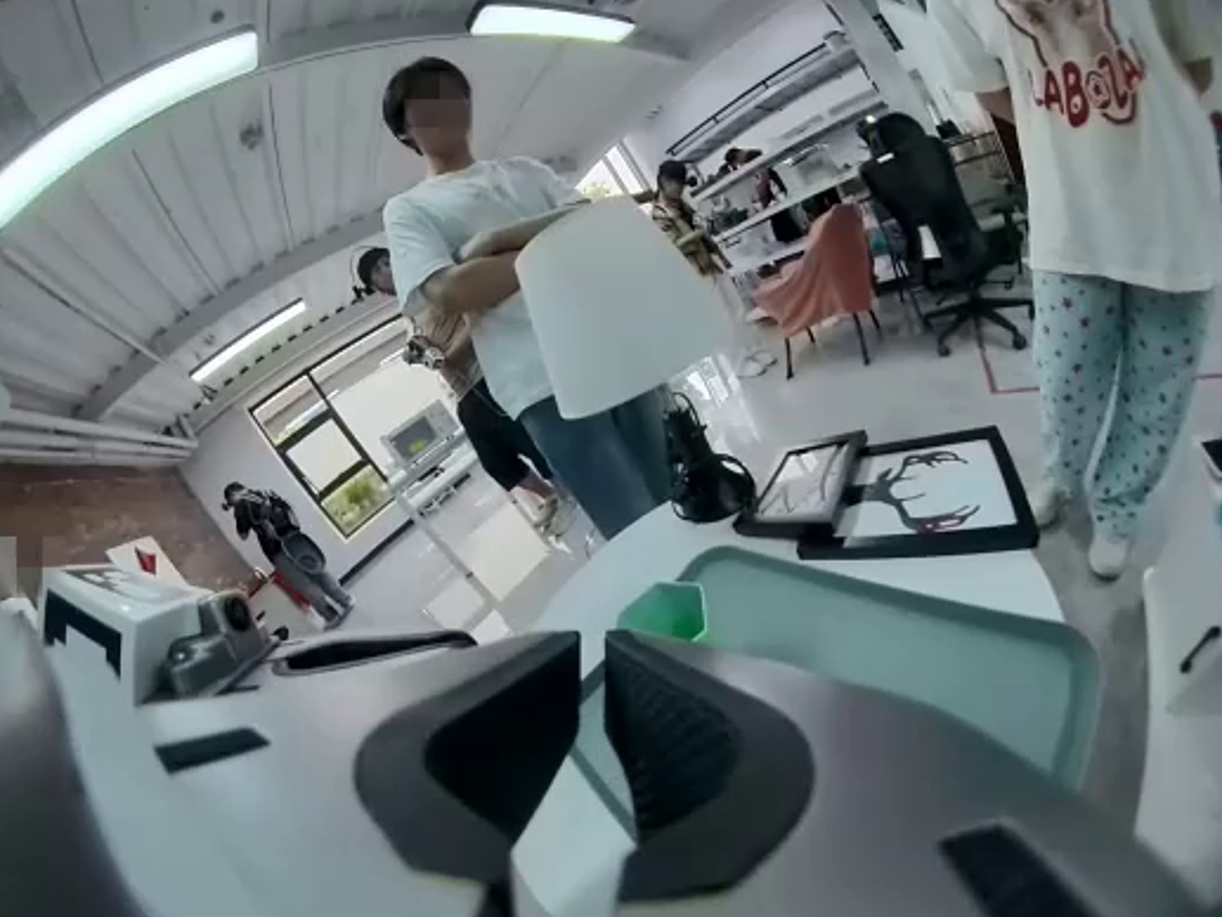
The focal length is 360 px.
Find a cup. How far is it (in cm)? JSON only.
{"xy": [665, 613], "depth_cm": 23.8}
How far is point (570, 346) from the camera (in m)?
0.325
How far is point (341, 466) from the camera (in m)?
3.906
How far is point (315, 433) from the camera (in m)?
3.742
